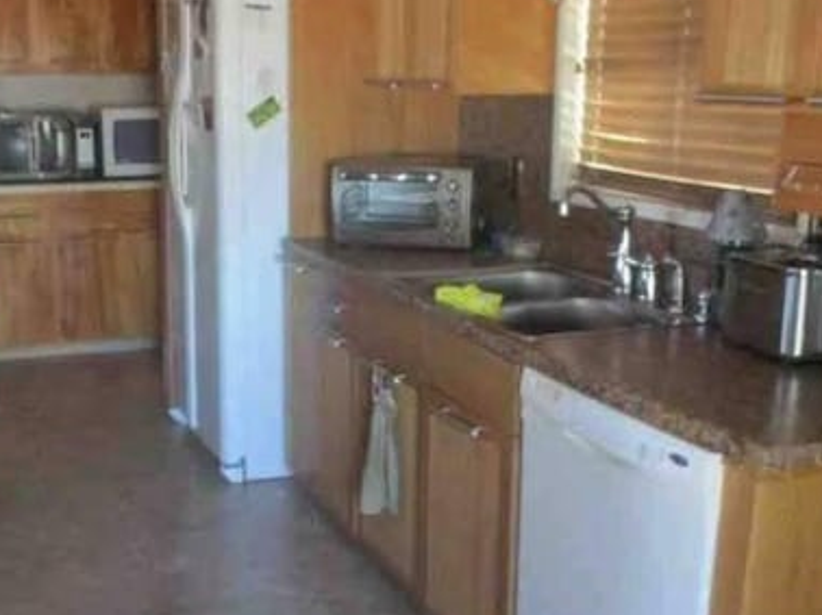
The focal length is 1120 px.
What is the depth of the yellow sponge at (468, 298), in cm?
280.3
